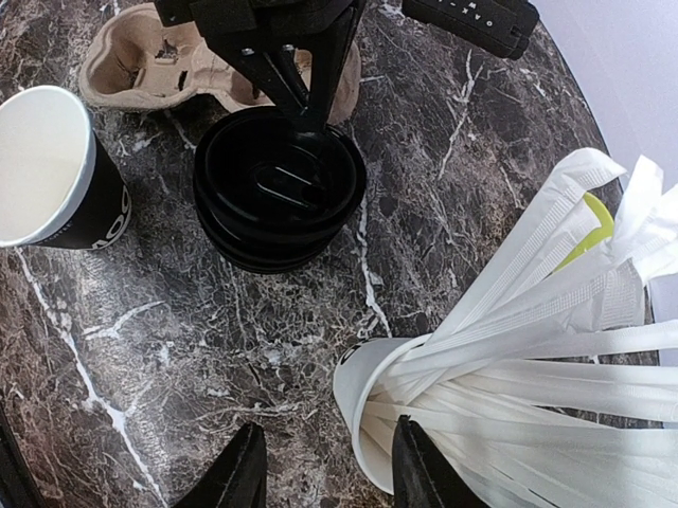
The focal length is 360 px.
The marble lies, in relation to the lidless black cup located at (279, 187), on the left side of it in the image.
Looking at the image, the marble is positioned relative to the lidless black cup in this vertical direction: down.
